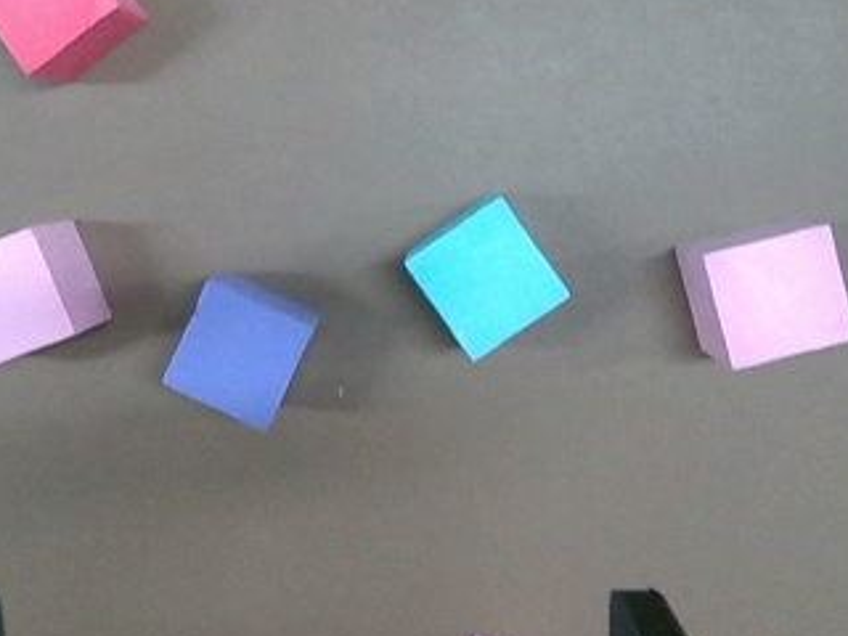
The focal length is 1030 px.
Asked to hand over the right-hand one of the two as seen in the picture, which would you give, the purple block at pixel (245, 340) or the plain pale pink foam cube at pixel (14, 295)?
The purple block.
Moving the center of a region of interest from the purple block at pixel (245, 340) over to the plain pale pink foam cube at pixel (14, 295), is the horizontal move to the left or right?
Left.
